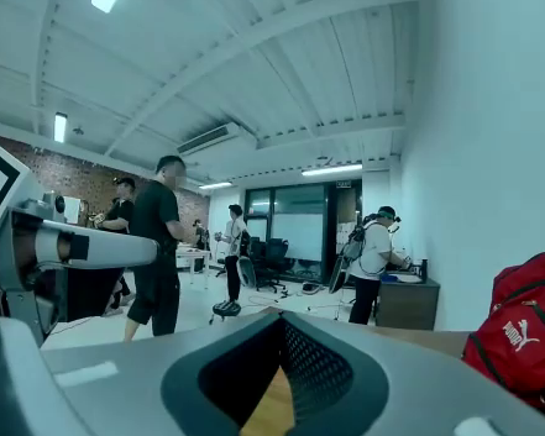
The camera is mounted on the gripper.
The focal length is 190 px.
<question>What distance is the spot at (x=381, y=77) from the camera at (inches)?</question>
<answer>The depth is 63 inches.</answer>
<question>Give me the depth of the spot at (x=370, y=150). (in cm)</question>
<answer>It's 319 centimetres away.</answer>
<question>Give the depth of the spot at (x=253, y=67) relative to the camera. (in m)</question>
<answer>It's 1.77 metres away.</answer>
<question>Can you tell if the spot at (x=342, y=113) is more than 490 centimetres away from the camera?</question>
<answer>no</answer>
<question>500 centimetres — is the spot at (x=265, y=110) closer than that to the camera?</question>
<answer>yes</answer>
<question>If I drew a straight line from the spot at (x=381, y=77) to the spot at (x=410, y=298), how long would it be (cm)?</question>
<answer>It's about 224 centimetres.</answer>
